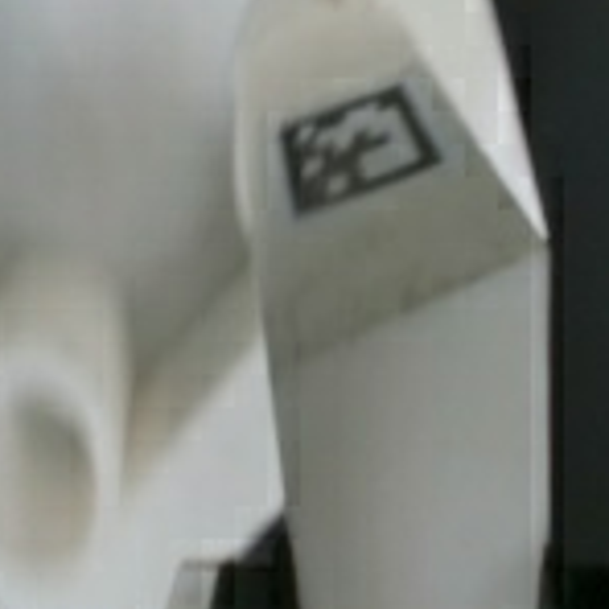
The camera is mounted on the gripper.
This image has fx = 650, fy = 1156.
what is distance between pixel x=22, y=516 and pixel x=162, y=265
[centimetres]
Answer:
Around 4.4 centimetres.
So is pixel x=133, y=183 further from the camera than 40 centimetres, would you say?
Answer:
No.
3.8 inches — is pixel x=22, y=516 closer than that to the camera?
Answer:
No.
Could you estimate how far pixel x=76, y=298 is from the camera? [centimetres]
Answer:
Around 15.0 centimetres.
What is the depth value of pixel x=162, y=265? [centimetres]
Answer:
Around 16.8 centimetres.
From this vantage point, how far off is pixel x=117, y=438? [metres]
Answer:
Around 0.151 metres.
